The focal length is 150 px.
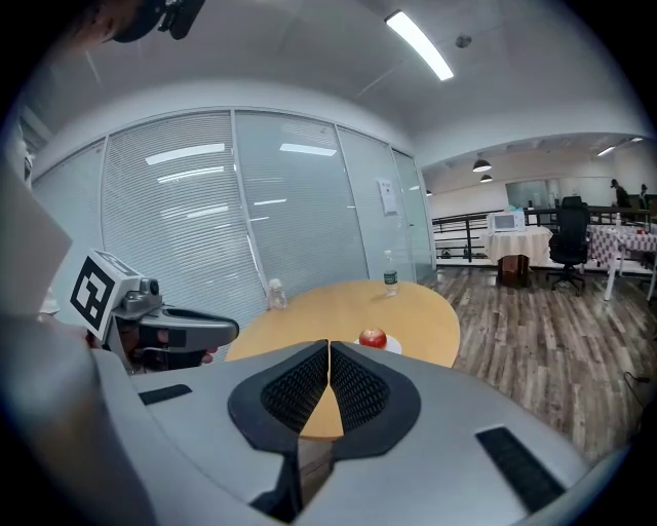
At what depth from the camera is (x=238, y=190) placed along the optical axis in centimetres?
95.8

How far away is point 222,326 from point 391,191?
2.33m

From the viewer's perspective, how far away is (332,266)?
1427mm

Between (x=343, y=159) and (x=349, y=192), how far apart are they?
1.258 feet

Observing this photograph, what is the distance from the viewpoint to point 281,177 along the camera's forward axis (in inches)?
44.59

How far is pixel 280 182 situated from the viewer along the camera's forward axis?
113.1 centimetres

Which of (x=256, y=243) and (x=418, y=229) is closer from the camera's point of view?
(x=256, y=243)

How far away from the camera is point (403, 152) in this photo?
2224 mm

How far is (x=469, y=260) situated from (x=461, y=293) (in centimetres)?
126.7

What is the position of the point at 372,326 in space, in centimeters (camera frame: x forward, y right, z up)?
(55.0, 15.9, -23.4)

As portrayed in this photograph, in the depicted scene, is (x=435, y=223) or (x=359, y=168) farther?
(x=435, y=223)

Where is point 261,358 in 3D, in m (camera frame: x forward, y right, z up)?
(0.076, -0.039, -0.053)

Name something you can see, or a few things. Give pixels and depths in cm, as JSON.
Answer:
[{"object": "apple", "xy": [373, 337], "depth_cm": 38.1}]

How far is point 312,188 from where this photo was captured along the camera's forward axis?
129.1 cm

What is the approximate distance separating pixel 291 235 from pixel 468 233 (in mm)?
3158

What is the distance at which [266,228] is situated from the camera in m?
1.09

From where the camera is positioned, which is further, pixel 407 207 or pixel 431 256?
pixel 431 256

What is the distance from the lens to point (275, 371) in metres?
0.06
